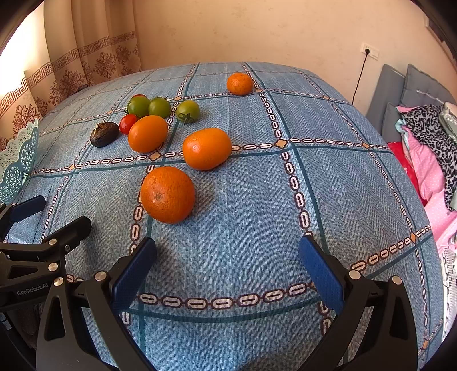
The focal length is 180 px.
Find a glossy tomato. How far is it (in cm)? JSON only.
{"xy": [127, 121], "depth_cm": 17.5}
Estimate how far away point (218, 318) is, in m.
0.082
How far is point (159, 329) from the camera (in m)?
0.076
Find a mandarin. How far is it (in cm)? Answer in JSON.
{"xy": [167, 192], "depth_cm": 10.2}
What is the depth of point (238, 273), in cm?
9.9
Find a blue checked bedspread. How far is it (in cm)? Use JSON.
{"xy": [227, 296], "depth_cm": 9.0}
